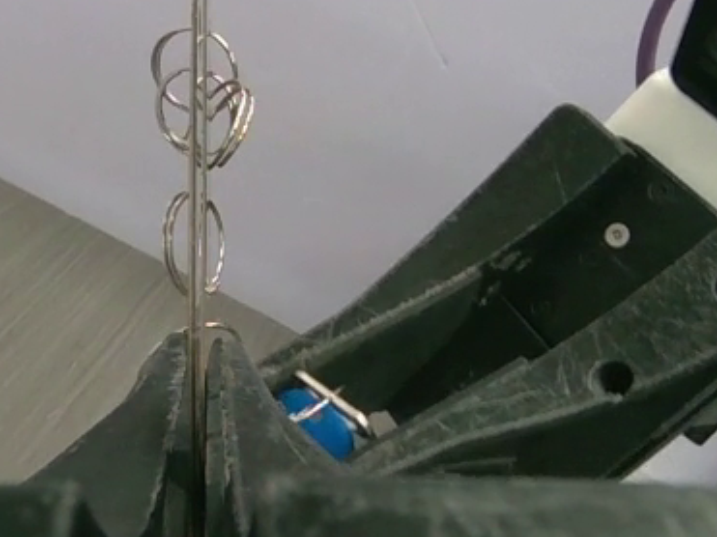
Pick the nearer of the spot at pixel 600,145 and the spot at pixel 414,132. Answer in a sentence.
Looking at the spot at pixel 600,145 and the spot at pixel 414,132, the camera sits closer to the spot at pixel 600,145.
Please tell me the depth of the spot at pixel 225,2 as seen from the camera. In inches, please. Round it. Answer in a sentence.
Seen from the camera, the spot at pixel 225,2 lies at a depth of 29 in.
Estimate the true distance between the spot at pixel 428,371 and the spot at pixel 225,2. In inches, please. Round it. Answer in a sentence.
Going straight from the spot at pixel 428,371 to the spot at pixel 225,2 covers 23 in.
